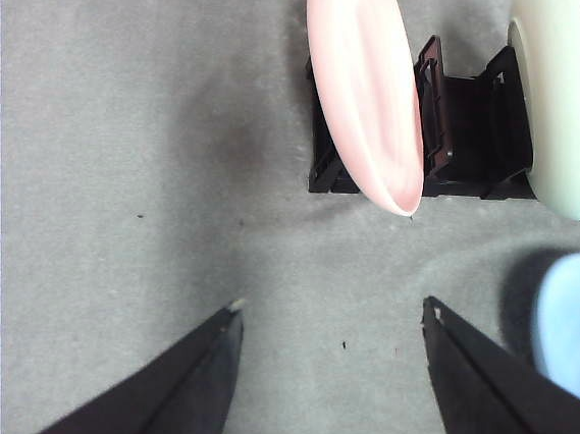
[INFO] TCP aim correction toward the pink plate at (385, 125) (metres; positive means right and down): [0.038, -0.003]
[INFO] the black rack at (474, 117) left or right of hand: right
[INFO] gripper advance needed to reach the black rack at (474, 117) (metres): 0.333
